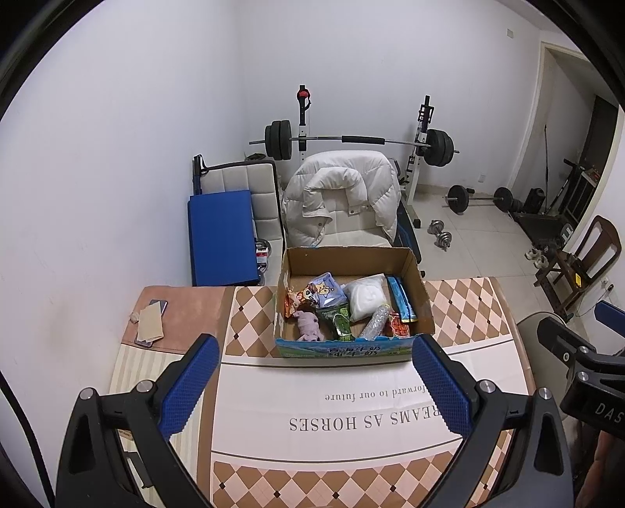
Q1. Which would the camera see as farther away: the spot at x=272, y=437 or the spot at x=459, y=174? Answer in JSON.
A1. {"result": "spot at x=459, y=174"}

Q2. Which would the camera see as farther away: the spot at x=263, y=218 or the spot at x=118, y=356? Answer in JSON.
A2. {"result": "spot at x=263, y=218"}

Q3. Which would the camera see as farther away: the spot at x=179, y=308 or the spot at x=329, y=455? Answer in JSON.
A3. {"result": "spot at x=179, y=308"}

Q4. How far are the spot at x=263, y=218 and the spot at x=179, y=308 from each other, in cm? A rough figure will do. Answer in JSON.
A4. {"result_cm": 69}

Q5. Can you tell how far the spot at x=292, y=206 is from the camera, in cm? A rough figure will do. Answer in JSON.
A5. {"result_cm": 112}

